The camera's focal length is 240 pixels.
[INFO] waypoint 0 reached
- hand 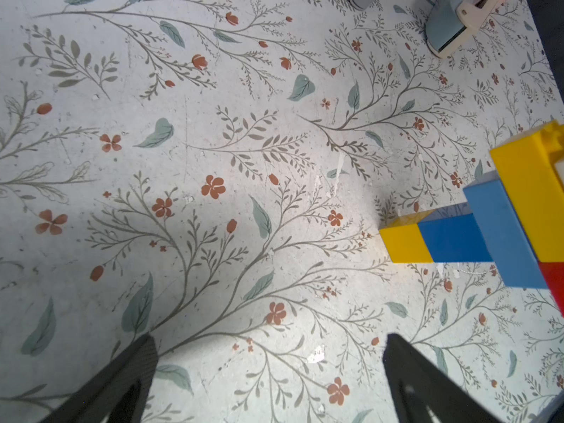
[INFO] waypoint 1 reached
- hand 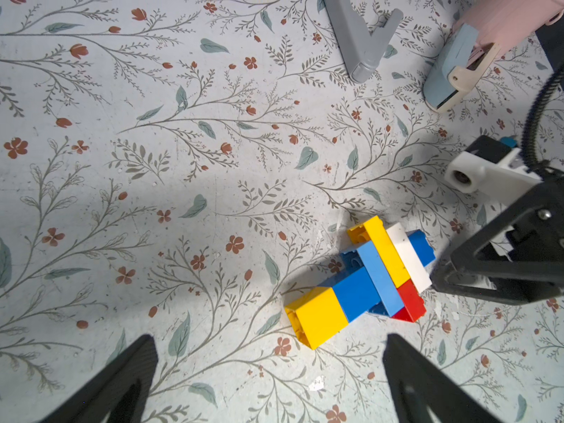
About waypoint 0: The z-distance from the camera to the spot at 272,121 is 198 millimetres.
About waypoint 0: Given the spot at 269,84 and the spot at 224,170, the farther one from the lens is the spot at 269,84.
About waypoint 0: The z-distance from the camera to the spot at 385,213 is 233 millimetres.
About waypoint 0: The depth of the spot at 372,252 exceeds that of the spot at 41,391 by 105 millimetres.
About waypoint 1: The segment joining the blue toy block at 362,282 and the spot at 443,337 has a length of 137 millimetres.
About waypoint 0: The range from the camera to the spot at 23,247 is 119 millimetres.
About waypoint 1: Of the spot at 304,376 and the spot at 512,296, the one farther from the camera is the spot at 512,296.
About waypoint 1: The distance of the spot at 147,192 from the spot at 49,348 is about 128 millimetres.
